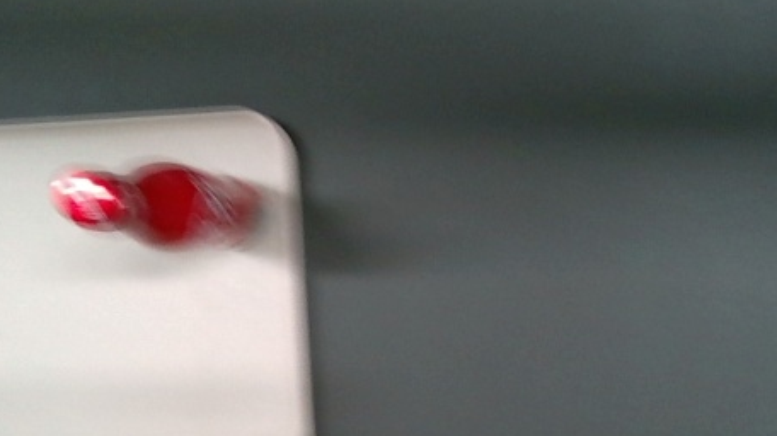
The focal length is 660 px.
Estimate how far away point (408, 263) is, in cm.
47.5
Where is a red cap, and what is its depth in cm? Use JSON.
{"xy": [94, 200], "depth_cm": 32.1}
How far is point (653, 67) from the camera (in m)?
0.456
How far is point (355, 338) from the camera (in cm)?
48.2
